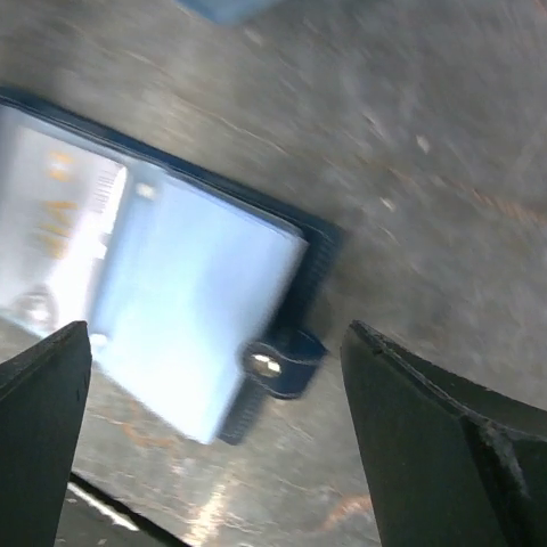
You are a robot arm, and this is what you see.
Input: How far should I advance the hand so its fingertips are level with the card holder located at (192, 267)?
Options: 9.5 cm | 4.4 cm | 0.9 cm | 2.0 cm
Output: 4.4 cm
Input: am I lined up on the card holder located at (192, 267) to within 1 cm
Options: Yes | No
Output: No
